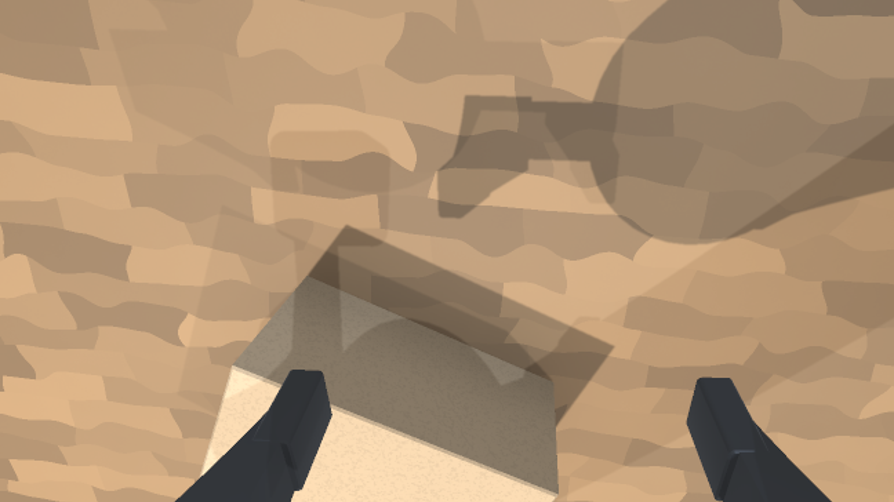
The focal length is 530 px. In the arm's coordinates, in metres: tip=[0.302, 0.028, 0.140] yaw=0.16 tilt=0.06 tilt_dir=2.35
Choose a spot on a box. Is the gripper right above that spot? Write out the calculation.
Box: at (395, 443)
Going straight down, the gripper lands at: (516, 269)
Gap right in the picture ≈ -0.037 m
Gap up in the picture ≈ -0.034 m
Picture right, in the arm's axes = (cos(yaw), sin(yaw)) = (cos(0.16), sin(0.16)) = (0.987, 0.159)
Picture up, in the arm's axes = (-sin(yaw), cos(yaw)) = (-0.159, 0.987)
Move = gap right × picture right + gap up × picture up = -0.037 × (0.987, 0.159) + (-0.034) × (-0.159, 0.987) = (-0.031, -0.039) m
New position = tip + move = (0.302, 0.028) + (-0.031, -0.039) = (0.271, -0.011) m
Length of the move = √((-0.031)² + (-0.039)²) = 0.050 m
Lined up (within 0.02 m)? 0.050 ≥ 0.02, so no
